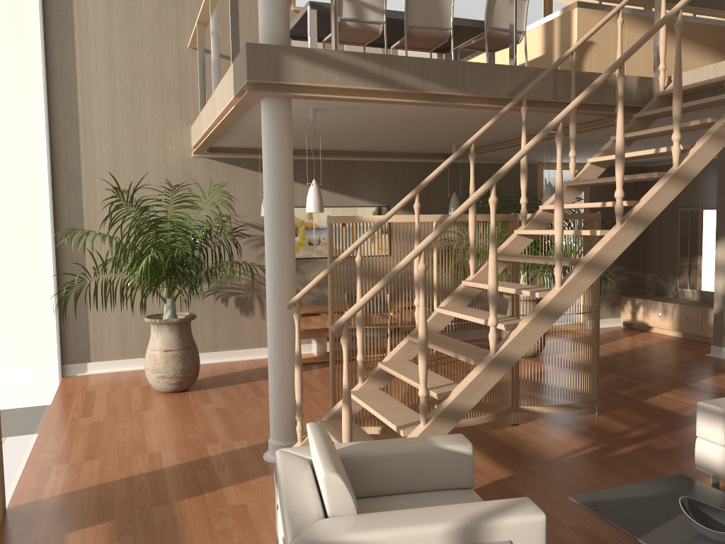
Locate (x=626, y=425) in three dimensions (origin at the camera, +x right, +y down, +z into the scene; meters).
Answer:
(2.04, 1.18, 4.85)

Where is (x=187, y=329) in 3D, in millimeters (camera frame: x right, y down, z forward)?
(-1679, 553, 6016)

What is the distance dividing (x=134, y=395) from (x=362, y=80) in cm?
372

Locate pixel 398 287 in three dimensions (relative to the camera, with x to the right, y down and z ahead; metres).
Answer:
(0.46, 0.21, 8.11)

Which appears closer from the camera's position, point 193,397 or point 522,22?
point 522,22

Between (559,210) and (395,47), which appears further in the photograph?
(395,47)

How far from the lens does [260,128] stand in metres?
5.80

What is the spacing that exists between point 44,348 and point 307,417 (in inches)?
96.8

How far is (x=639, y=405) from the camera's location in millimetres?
5367

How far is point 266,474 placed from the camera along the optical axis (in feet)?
13.2

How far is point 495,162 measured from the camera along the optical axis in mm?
8469

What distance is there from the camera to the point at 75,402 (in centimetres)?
573

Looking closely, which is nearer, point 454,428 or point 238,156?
point 454,428

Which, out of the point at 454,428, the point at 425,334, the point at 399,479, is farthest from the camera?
the point at 454,428

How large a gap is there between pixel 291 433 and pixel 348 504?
82.3 inches

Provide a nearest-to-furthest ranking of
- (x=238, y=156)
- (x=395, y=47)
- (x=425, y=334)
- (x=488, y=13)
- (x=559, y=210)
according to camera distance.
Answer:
1. (x=425, y=334)
2. (x=559, y=210)
3. (x=488, y=13)
4. (x=395, y=47)
5. (x=238, y=156)

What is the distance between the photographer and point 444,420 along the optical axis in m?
3.27

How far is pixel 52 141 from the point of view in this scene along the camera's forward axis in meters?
6.59

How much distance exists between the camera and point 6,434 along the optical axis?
147 inches

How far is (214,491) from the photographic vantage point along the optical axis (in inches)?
148

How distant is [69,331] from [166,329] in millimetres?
1581

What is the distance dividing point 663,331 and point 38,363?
7683 mm

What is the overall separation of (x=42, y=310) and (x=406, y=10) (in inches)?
160
